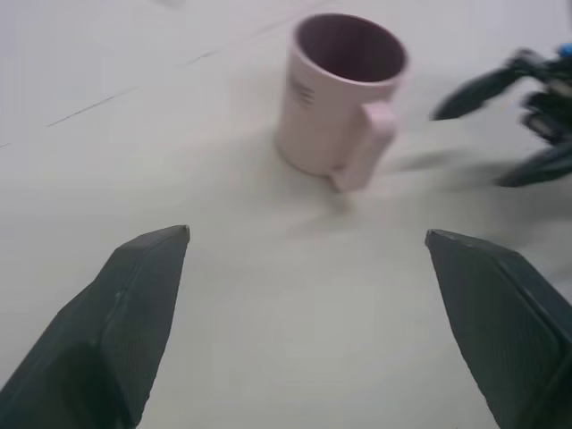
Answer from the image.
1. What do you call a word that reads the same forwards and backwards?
A palindrome
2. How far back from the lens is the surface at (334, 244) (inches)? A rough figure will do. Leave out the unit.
10
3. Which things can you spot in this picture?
I can spot a pink mug, a pale surface, two dark gripper fingers and a dark claw-like device at the right edge.
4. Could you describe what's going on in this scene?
A wrist or gripper camera looks down at a pale, mostly bare surface with a pink mug standing on it. Two dark gripper fingers frame the bottom corners, and another dark, claw-like device reaches in from the right. The picture is a little blurry.
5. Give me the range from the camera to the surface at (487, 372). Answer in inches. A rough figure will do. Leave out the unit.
3
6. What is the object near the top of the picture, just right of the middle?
A pink mug
